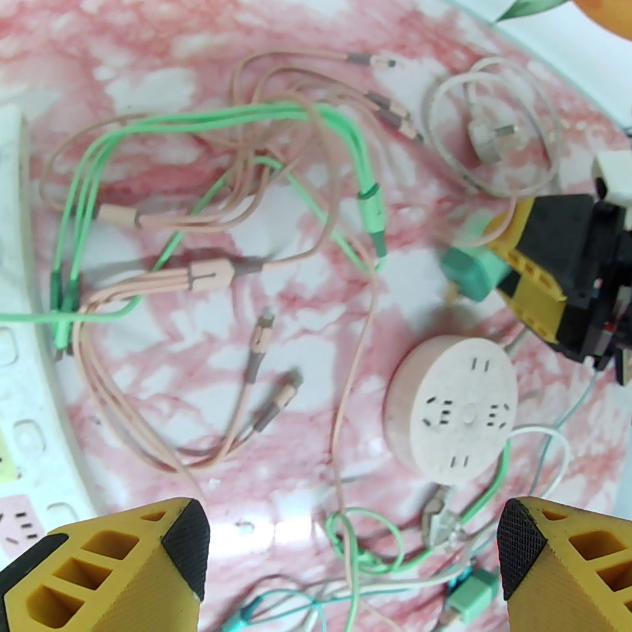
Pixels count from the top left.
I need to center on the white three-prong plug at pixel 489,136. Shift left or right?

right

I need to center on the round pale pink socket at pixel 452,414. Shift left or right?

right

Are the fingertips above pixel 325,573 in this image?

yes

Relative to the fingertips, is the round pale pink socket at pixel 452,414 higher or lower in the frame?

higher

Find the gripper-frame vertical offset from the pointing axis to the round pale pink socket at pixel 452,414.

down: 86 mm

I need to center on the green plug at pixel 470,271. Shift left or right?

right

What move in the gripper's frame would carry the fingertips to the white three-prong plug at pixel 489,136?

right: 130 mm, then up: 76 mm, then forward: 269 mm

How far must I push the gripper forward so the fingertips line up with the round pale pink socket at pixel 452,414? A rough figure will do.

about 133 mm

